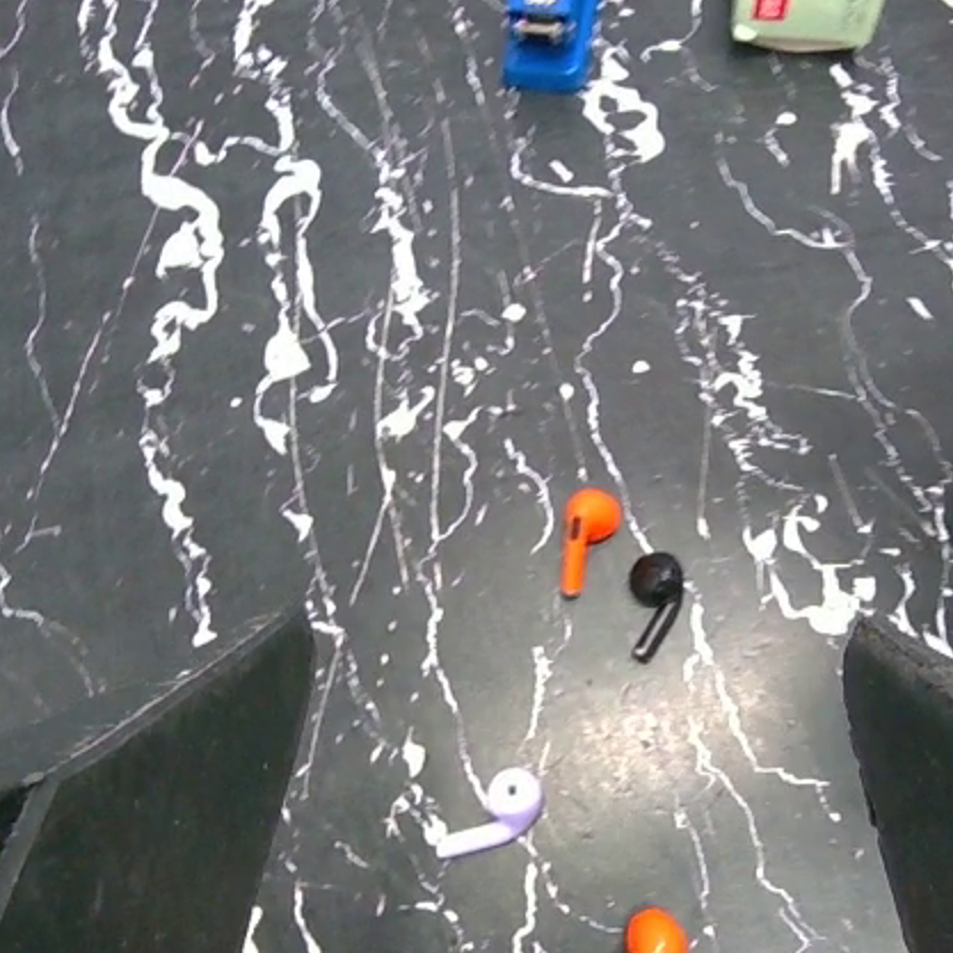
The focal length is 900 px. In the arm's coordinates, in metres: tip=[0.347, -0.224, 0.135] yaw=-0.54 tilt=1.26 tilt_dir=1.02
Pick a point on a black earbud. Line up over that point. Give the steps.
Black earbud: at (654, 579)
Where the gripper would land: (567, 744)
Gap right in the image ≈ 0.025 m
Gap up in the image ≈ 0.048 m
Image right, in the arm's axes = (cos(yaw), sin(yaw)) = (cos(-0.54), sin(-0.54)) = (0.858, -0.514)
Image up, in the arm's axes = (-sin(yaw), cos(yaw)) = (0.514, 0.858)
Move = gap right × image right + gap up × image up = 0.025 × (0.858, -0.514) + 0.048 × (0.514, 0.858) = (0.046, 0.028) m
Goal = tip + move = (0.347, -0.224) + (0.046, 0.028) = (0.393, -0.196) m
Distance to move = √(0.046² + 0.028²) = 0.054 m
Already lined up (within 0.02 m)? 0.054 ≥ 0.02, so no
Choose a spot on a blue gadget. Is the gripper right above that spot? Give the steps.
Blue gadget: at (551, 1)
Where the gripper would land: (567, 744)
Gap right in the image ≈ -0.011 m
Gap up in the image ≈ 0.257 m
Image right, in the arm's axes = (cos(yaw), sin(yaw)) = (cos(-0.54), sin(-0.54)) = (0.858, -0.514)
Image up, in the arm's axes = (-sin(yaw), cos(yaw)) = (0.514, 0.858)
Move = gap right × image right + gap up × image up = -0.011 × (0.858, -0.514) + 0.257 × (0.514, 0.858) = (0.123, 0.226) m
Goal = tip + move = (0.347, -0.224) + (0.123, 0.226) = (0.470, 0.002) m
Distance to move = √(0.123² + 0.226²) = 0.257 m
Lined up (within 0.02 m)? 0.257 ≥ 0.02, so no
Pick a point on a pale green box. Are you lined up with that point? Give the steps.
Pale green box: at (787, 7)
Where the gripper would land: (567, 744)
Gap right in the image ≈ 0.078 m
Gap up in the image ≈ 0.270 m
Image right, in the arm's axes = (cos(yaw), sin(yaw)) = (cos(-0.54), sin(-0.54)) = (0.858, -0.514)
Image up, in the arm's axes = (-sin(yaw), cos(yaw)) = (0.514, 0.858)
Move = gap right × image right + gap up × image up = 0.078 × (0.858, -0.514) + 0.270 × (0.514, 0.858) = (0.206, 0.192) m
Goal = tip + move = (0.347, -0.224) + (0.206, 0.192) = (0.553, -0.032) m
Distance to move = √(0.206² + 0.192²) = 0.282 m
Lined up (within 0.02 m)? 0.282 ≥ 0.02, so no
